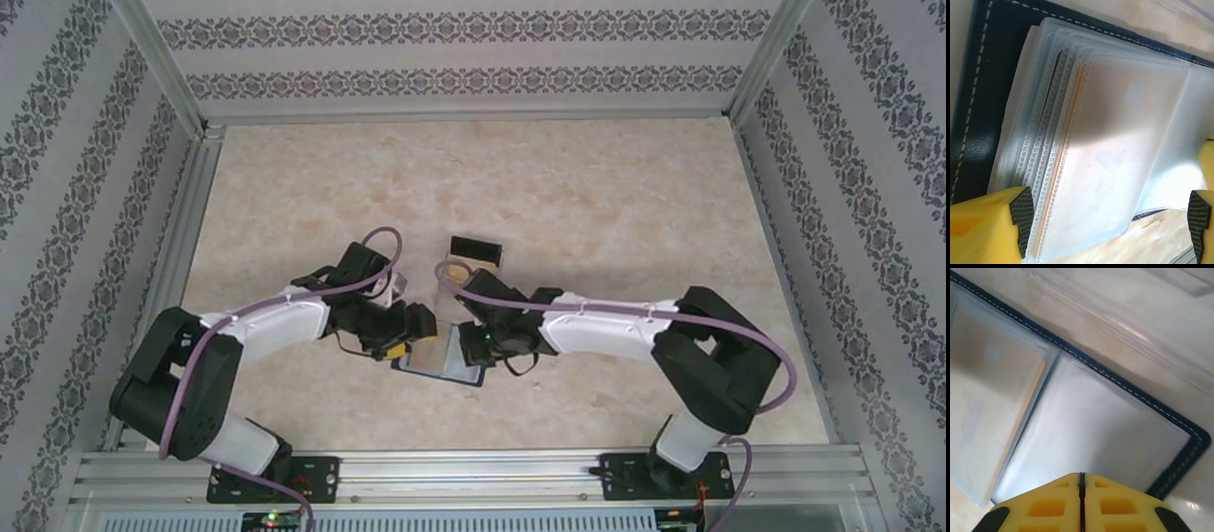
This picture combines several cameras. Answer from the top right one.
Which way, and how far, should the hand shift sideways to be centered on the holder near (984, 83)? Roughly is fine.
Answer: 4 cm left
what depth is the holder near (984, 83) at
Roughly is fine.
Answer: 8 cm
My camera shows the holder near (984, 83); should I move up or down in this frame to point straight at it?
Answer: up
